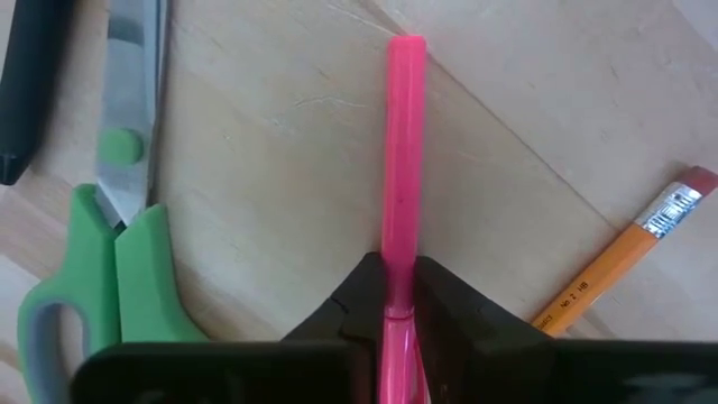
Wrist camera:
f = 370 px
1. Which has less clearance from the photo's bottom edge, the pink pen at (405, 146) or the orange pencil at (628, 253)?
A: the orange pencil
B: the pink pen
A
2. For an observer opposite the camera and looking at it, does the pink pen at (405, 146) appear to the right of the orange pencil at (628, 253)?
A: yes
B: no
A
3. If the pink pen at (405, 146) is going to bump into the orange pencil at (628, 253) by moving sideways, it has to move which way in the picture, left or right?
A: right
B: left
A
